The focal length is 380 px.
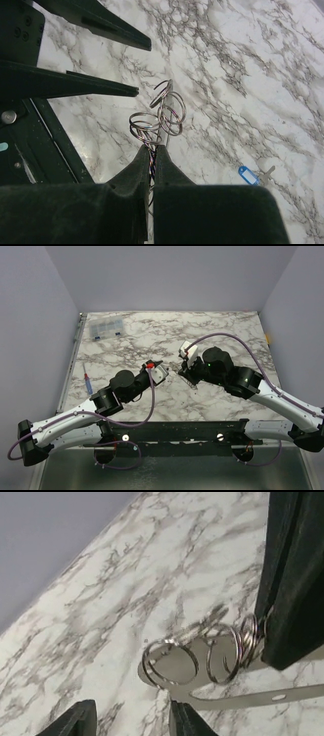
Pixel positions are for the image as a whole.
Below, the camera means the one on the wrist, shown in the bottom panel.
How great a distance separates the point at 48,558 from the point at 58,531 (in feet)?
0.180

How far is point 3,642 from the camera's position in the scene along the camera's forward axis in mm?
691

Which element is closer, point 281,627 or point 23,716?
point 281,627

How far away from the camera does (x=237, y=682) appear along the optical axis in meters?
0.470

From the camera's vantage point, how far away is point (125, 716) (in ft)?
1.608

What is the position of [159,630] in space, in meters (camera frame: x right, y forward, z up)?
(-0.003, 0.573, -0.026)

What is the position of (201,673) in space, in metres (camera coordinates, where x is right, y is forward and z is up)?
(0.016, 0.154, -0.024)

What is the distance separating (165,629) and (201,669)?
0.418 m

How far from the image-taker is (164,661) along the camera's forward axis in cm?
15.5

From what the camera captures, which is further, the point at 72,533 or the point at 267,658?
the point at 72,533

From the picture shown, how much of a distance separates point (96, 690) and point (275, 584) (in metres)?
0.438

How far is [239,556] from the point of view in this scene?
620 millimetres

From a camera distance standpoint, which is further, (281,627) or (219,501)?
(219,501)

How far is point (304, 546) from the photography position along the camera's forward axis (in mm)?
114

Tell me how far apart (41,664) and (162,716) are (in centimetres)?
24.8

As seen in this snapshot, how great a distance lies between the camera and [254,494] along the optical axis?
0.716m

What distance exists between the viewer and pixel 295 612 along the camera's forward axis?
0.131 meters
